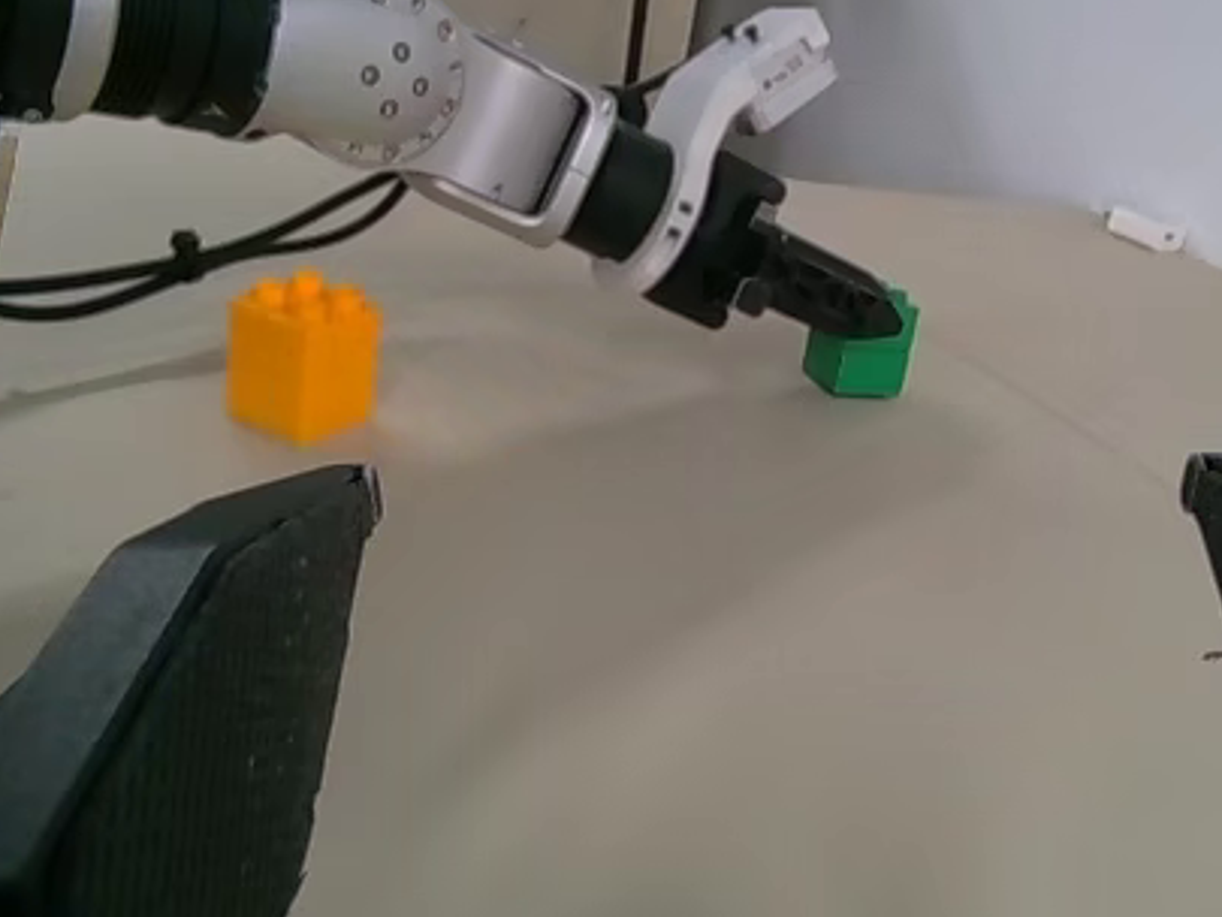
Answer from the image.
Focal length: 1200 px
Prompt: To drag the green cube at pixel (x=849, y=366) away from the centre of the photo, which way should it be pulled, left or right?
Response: right

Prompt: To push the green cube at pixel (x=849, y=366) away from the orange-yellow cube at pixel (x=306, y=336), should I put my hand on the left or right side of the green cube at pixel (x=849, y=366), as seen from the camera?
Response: left

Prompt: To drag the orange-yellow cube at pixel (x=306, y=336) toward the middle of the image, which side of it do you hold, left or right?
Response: right

